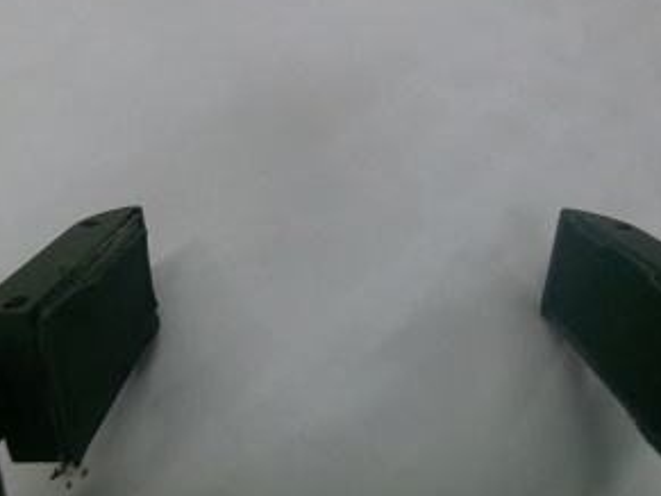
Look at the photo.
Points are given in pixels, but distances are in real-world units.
The distance from pixel 135,98 to pixel 160,274 is 49 mm.
The distance from pixel 421,449 to pixel 330,469 is 17 mm.
The distance from pixel 625,83 to pixel 98,67 is 139 mm.
Between pixel 330,469 and pixel 625,83, the one more in the foreground is pixel 330,469.
Of pixel 98,67 and pixel 160,274, the one nearer the lens is pixel 160,274.
In camera coordinates, pixel 373,435 has a depth of 93 mm.
The depth at pixel 135,98 is 122 mm.
